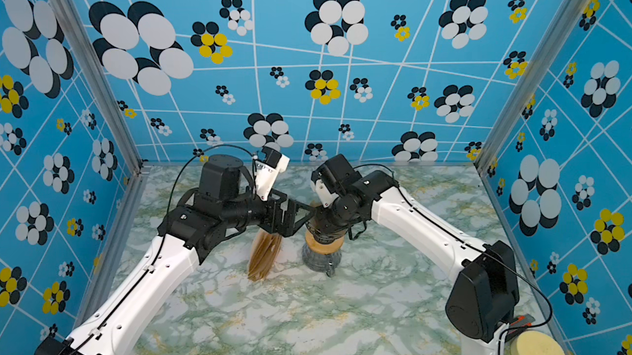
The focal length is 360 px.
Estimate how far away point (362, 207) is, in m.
0.645
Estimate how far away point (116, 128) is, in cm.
111.3
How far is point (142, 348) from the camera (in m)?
0.852
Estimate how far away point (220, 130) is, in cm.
117.8
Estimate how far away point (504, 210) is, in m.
1.155
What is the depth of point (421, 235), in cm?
56.0
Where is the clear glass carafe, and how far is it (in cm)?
(327, 263), 89.9 cm
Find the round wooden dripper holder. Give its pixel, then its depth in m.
(324, 249), 0.904 m
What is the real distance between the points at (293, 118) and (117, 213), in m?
0.639
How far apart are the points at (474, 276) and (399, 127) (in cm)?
77.0
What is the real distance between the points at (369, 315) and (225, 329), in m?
0.356
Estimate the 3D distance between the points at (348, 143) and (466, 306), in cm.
78.3
